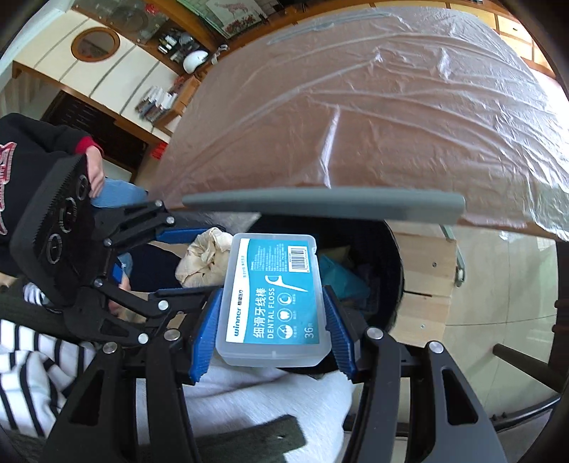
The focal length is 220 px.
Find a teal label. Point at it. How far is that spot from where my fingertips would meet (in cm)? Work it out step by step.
Where the fingertips would meet: at (276, 301), depth ≈ 12.9 cm
Teal label: at (273, 296), depth ≈ 11.1 cm
Ahead = object depth - fingertip depth = 11.1 - 12.9 = -1.8 cm
Right of the fingertips ≈ -0.1 cm
Down from the fingertips ≈ -0.8 cm
Total distance = √(ahead² + right² + down²) = √((-1.8)² + (-0.1)² + (-0.8)²) = 2.0 cm
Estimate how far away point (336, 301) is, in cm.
9.9
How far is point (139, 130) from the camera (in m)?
1.566
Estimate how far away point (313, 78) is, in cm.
22.6
